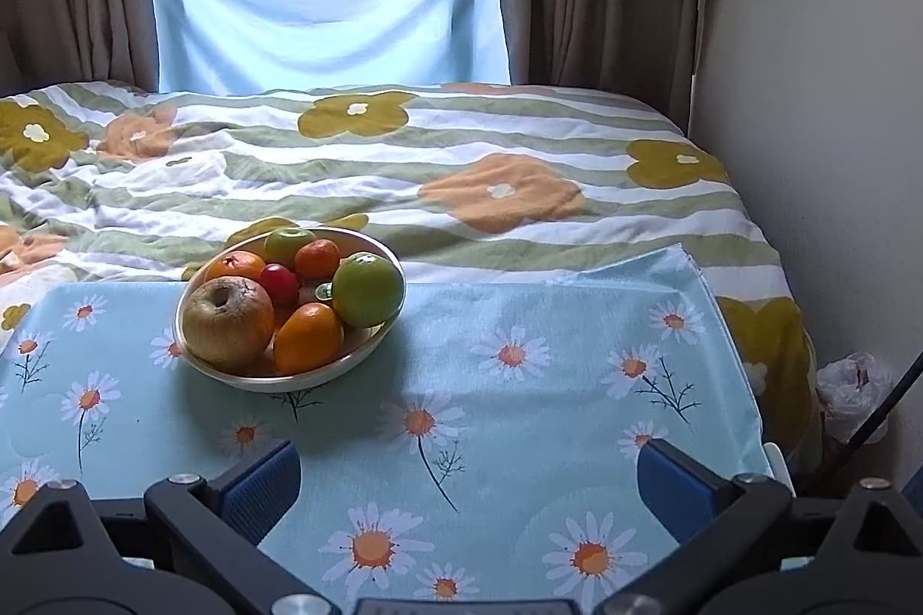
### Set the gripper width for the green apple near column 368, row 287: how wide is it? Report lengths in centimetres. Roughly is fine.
Probably around 5 centimetres.

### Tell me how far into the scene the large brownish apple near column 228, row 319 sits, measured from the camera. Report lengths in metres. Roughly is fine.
The depth is 0.38 metres.

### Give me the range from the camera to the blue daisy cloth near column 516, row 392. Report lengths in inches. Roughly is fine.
17 inches or so.

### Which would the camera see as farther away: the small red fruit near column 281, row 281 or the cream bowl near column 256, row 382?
The small red fruit, it's more distant.

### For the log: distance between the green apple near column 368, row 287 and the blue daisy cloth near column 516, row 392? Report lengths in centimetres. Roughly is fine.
Just about 14 centimetres.

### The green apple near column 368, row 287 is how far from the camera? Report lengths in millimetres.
Roughly 407 millimetres.

